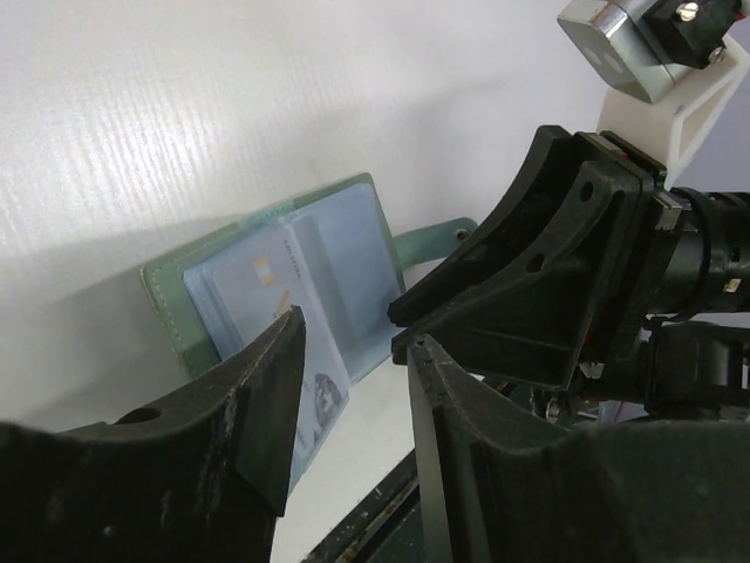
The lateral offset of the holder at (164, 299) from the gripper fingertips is 2.9 inches to the left.
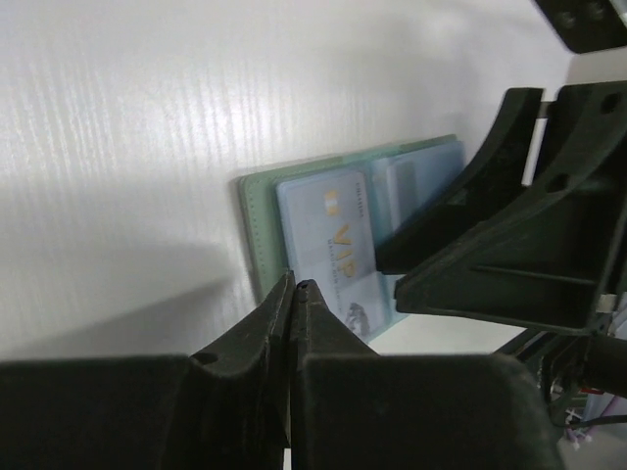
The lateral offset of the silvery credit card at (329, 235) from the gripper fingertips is 0.5 inches to the right.
